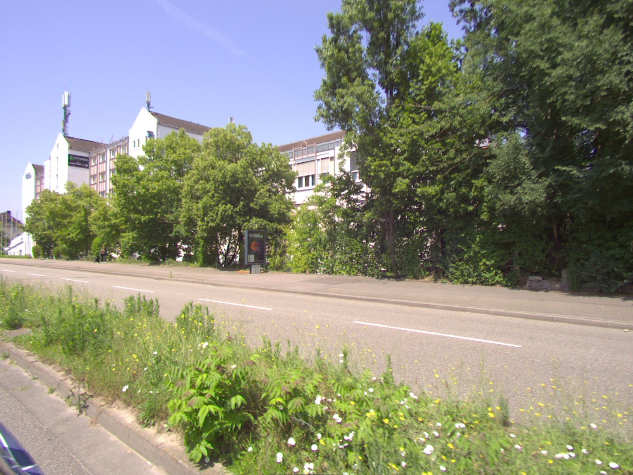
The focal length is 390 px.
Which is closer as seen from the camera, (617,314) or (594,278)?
(617,314)

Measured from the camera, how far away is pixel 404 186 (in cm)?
1521

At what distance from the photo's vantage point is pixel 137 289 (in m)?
15.0

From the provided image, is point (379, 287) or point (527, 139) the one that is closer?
point (527, 139)

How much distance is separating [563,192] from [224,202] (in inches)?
669

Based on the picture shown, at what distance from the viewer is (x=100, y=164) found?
2389 inches

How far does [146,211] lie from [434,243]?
2200cm

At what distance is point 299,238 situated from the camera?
21002 millimetres

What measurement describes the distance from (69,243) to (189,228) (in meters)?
24.2

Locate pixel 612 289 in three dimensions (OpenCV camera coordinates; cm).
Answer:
(893, 153, 1206)

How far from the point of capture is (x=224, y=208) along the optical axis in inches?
886

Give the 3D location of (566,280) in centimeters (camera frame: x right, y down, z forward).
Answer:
(826, 138, 1319)

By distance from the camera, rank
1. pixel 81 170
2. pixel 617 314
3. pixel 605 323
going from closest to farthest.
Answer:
1. pixel 605 323
2. pixel 617 314
3. pixel 81 170

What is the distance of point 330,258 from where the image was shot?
1985cm

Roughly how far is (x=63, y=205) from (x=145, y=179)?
19.0 metres

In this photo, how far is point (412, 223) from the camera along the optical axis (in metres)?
16.7

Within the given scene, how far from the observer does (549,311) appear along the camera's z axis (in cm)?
959

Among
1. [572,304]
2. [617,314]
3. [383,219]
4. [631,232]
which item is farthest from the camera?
[383,219]

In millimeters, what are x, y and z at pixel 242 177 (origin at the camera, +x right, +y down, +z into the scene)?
(-4248, -3355, 22593)

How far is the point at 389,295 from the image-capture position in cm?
1288

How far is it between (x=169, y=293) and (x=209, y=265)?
46.2 ft

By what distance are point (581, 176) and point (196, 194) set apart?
22.4 m
